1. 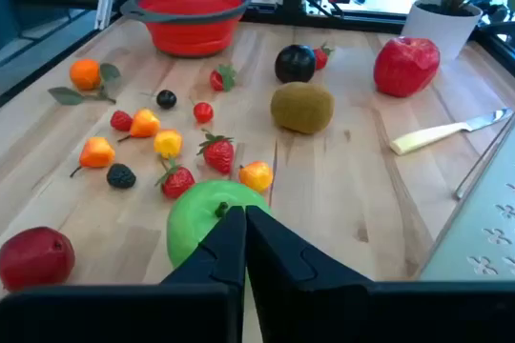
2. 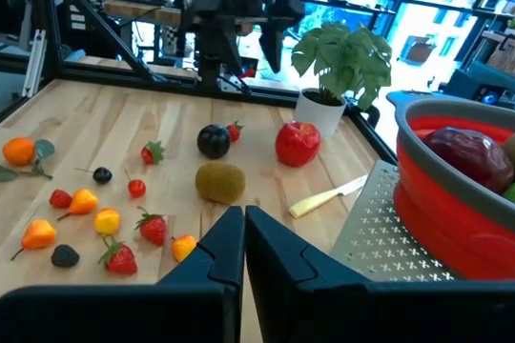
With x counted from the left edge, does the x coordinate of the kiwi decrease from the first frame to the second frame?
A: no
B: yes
B
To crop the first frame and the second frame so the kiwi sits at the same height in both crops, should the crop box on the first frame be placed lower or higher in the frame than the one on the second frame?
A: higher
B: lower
A
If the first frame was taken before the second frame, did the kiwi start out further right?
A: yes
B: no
A
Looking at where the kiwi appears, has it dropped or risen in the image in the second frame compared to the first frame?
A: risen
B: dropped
B
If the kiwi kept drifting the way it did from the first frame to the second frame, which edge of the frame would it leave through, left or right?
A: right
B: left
B
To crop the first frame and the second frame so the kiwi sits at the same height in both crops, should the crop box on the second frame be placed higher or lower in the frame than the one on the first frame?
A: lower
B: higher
A
